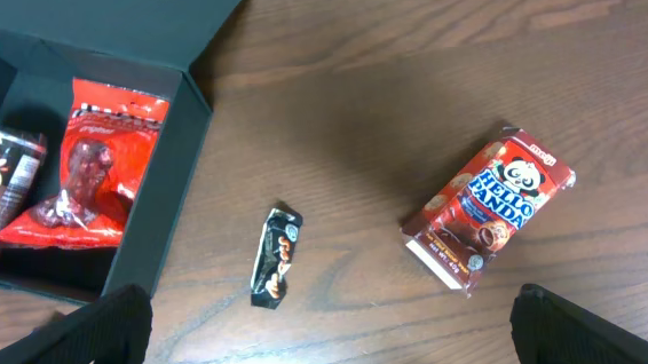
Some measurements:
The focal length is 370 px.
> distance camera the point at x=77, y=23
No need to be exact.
about 297 mm
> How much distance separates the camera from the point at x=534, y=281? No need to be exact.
about 338 mm
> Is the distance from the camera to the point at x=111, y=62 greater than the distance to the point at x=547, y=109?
no
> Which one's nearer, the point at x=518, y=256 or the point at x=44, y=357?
the point at x=44, y=357
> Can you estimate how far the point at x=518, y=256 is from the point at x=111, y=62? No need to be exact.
about 389 mm
